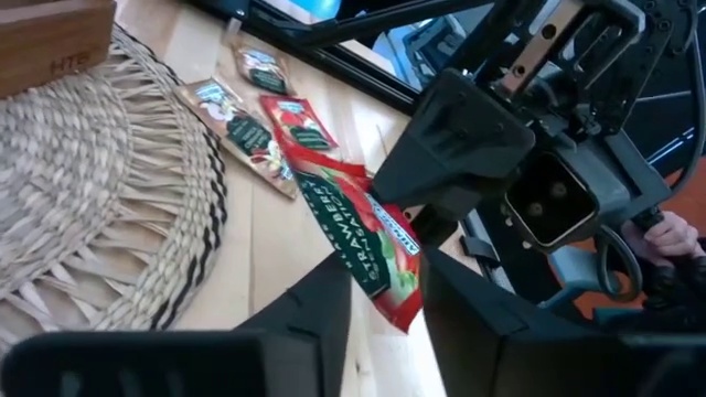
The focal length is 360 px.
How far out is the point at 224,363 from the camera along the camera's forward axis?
0.035 metres

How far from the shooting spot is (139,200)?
0.218 meters

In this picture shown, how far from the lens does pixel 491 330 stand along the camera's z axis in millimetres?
61

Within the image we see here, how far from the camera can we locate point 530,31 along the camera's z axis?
171 millimetres

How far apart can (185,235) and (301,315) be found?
0.183 metres

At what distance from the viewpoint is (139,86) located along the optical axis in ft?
0.893

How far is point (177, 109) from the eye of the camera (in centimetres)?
28.2

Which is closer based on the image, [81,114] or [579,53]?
[579,53]

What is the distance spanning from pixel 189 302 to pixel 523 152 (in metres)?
0.195

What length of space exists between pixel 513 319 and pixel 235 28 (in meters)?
0.453

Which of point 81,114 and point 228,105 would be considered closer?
point 81,114

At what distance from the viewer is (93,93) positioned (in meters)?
0.245

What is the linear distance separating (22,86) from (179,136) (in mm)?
89

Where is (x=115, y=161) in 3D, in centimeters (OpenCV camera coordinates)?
(-15.1, -2.6, 22.4)

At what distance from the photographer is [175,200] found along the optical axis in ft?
0.763

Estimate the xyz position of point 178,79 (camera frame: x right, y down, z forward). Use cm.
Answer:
(-15.2, -10.5, 30.6)

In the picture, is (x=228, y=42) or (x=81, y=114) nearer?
(x=81, y=114)
